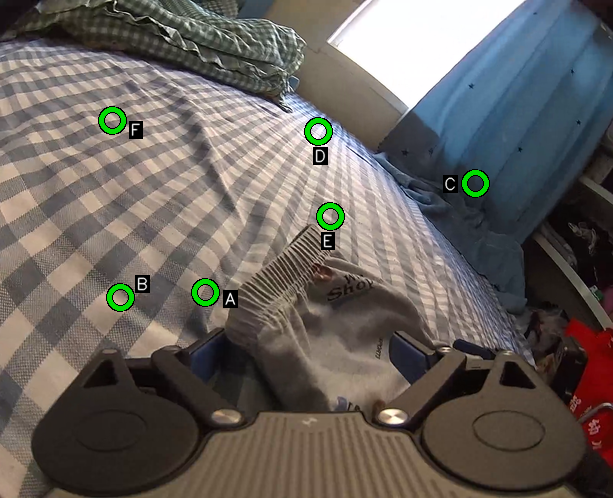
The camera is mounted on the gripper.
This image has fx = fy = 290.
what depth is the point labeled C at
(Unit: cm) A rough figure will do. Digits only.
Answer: 125
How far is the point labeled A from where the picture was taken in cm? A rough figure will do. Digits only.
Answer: 16
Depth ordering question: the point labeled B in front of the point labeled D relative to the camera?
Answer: Yes.
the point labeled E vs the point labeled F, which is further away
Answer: point labeled E
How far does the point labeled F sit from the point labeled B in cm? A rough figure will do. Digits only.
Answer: 20
